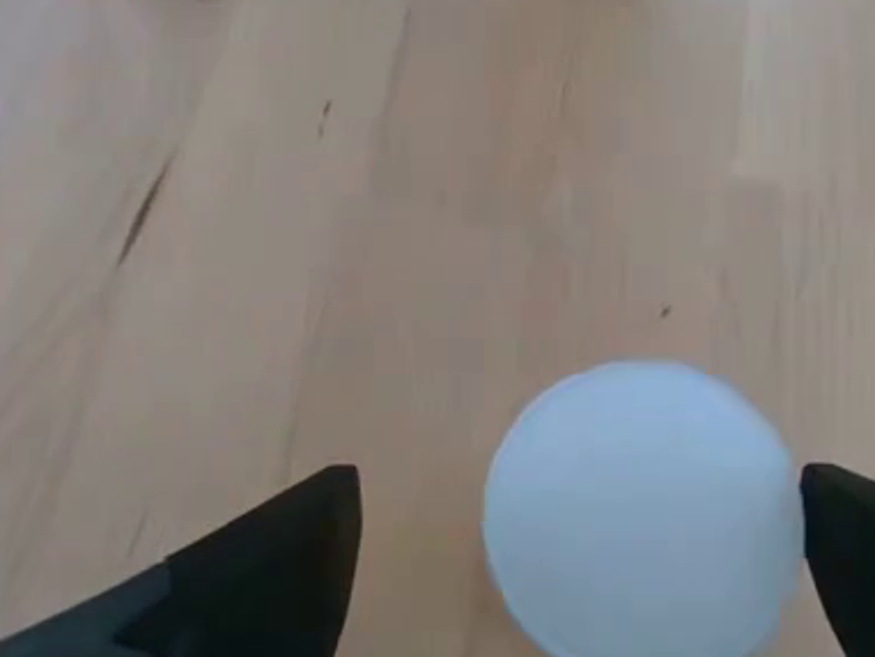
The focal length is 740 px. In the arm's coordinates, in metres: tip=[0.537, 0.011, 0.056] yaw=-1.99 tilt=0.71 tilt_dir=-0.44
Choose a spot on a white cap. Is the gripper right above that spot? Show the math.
White cap: pixel (641, 522)
Going straight down, the gripper lands at: (591, 506)
Gap right in the image ≈ 0.005 m
Gap up in the image ≈ -0.004 m
Image right, in the arm's axes = (cos(yaw), sin(yaw)) = (cos(-1.99), sin(-1.99)) = (-0.407, -0.913)
Image up, in the arm's axes = (-sin(yaw), cos(yaw)) = (0.913, -0.407)
Move = gap right * image right + gap up * image up = 0.005 * (-0.407, -0.913) + (-0.004) * (0.913, -0.407) = (-0.006, -0.003) m
Target = tip + move = (0.537, 0.011) + (-0.006, -0.003) = (0.531, 0.008) m
Length of the move = sqrt((-0.006)^2 + (-0.003)^2) = 0.007 m
Lined up (within 0.02 m)? 0.007 < 0.02, so yes
